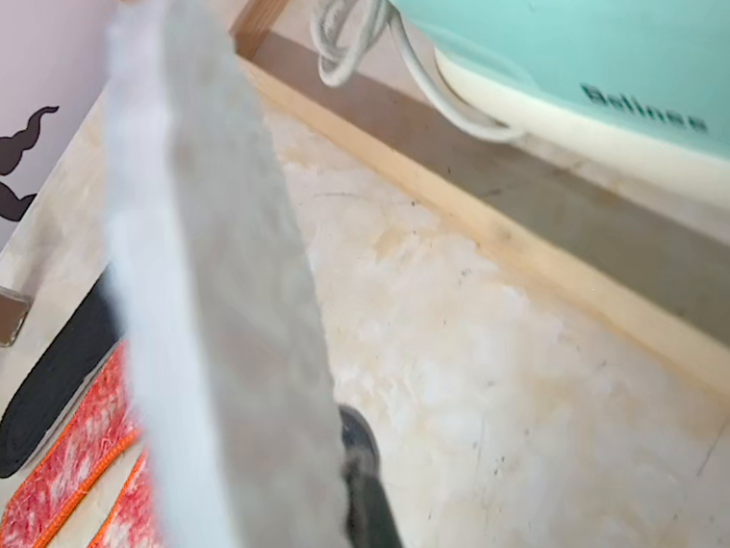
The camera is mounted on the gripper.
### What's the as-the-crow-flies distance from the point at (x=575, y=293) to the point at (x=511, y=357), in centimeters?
4.5 cm.

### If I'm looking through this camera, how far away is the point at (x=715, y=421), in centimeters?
23.4 cm.

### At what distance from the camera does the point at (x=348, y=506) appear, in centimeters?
8.0 cm.

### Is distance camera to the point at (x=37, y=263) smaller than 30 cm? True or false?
False.

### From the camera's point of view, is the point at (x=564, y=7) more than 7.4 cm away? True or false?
True.

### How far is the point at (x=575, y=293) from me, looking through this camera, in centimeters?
25.2 cm.

